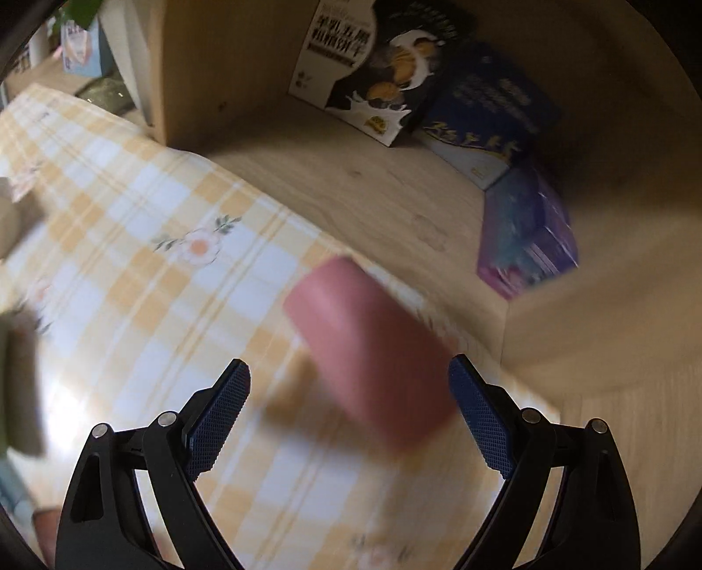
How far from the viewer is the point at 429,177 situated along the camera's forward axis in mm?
335

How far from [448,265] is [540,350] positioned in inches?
5.43

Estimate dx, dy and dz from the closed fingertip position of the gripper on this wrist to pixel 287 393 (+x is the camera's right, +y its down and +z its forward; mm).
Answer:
(-38, 28, 30)

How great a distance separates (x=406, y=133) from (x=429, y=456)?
1.346ft

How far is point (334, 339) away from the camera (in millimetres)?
138

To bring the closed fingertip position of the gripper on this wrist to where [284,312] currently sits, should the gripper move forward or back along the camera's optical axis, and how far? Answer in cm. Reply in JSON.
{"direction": "forward", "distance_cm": 4.9}

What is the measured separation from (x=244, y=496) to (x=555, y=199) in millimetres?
414

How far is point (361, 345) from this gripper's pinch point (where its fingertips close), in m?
0.01

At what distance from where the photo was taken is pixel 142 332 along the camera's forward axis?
5.35 inches

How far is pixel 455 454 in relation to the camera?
0.18 metres

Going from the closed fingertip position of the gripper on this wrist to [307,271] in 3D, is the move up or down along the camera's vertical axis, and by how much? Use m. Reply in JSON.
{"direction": "up", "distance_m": 0.051}

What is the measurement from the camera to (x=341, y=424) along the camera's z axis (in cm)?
16.4

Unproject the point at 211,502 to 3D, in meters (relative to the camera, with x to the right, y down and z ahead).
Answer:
(-0.083, 0.130, 0.113)

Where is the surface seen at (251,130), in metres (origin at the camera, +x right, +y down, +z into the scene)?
(-0.109, -0.184, 0.257)

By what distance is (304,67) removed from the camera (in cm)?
26.2

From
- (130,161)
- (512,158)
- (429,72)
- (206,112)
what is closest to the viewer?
(130,161)

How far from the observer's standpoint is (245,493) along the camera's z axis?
0.12m

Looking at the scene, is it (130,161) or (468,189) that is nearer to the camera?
(130,161)

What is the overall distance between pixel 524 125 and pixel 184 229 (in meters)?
0.42

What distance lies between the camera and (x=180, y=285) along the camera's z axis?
6.16 inches

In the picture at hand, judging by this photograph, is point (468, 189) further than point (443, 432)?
Yes

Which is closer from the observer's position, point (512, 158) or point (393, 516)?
point (393, 516)

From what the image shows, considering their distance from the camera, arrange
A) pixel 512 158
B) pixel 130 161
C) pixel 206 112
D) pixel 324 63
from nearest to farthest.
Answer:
pixel 130 161, pixel 206 112, pixel 324 63, pixel 512 158

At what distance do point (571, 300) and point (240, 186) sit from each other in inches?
12.89

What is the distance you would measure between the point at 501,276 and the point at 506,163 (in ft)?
0.63

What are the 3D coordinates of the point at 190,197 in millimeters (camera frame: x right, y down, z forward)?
(-123, -73, 179)

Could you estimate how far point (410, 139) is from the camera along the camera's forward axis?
356 millimetres
